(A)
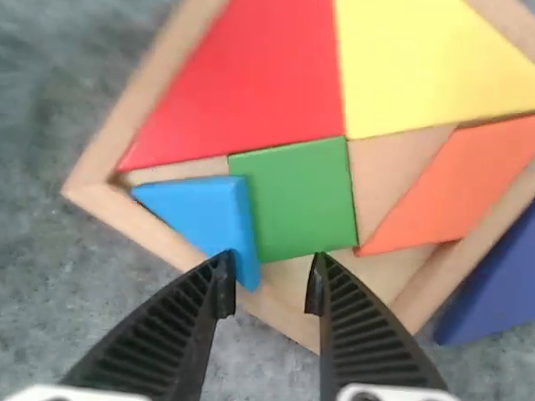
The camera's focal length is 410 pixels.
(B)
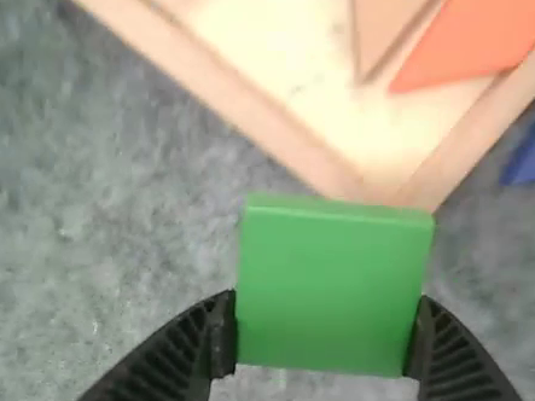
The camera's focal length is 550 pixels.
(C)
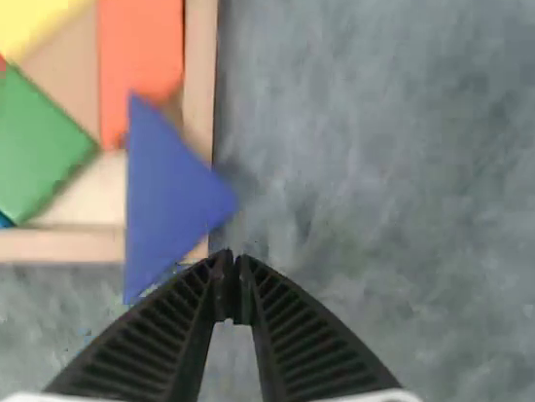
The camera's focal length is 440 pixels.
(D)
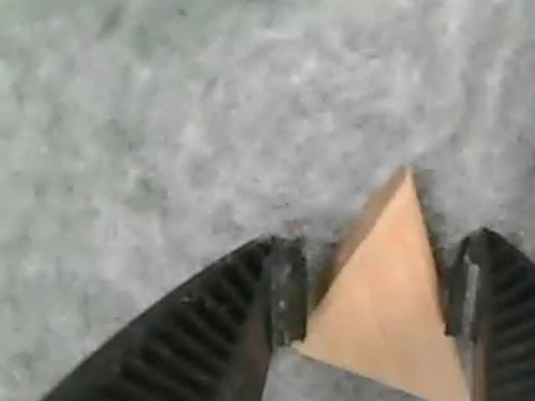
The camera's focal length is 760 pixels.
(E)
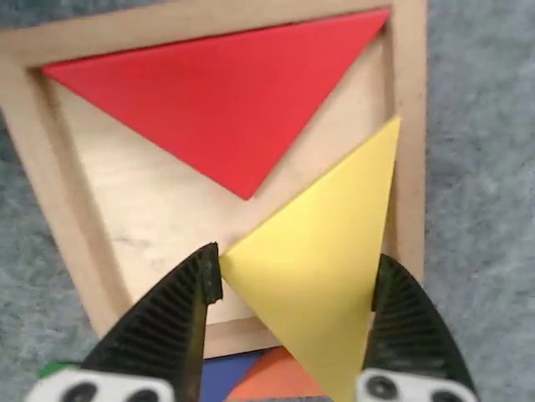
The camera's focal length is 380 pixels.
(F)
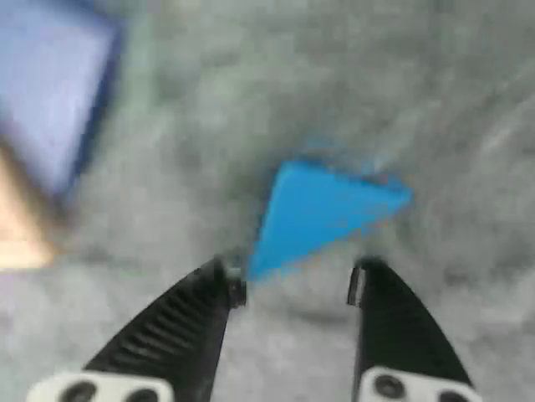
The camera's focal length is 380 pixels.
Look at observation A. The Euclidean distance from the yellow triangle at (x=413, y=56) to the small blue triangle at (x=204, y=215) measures 7.9 centimetres.
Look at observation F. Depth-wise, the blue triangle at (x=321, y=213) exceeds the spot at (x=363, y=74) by 2.3 centimetres.
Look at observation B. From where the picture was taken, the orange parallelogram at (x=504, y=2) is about 14.6 centimetres away.
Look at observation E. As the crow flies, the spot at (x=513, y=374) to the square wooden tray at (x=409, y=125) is 15.6 centimetres.
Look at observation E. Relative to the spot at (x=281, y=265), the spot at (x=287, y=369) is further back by 4.4 centimetres.
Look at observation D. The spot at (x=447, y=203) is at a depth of 12.1 centimetres.
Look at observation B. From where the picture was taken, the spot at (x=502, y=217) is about 17.1 centimetres away.
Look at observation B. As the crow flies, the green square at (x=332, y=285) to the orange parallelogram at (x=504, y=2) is 9.0 centimetres.
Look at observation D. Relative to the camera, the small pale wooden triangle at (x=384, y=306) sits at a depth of 11.7 centimetres.
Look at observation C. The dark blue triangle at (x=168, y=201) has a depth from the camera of 14.2 centimetres.
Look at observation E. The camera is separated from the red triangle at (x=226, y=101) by 11.8 centimetres.
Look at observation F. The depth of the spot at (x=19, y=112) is 9.6 centimetres.
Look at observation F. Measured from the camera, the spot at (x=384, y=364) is 8.1 centimetres away.
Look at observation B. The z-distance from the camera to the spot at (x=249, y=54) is 15.2 centimetres.
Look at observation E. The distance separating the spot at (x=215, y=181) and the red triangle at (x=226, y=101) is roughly 2.6 centimetres.
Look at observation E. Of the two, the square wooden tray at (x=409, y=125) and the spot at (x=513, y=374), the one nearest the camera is the square wooden tray at (x=409, y=125).
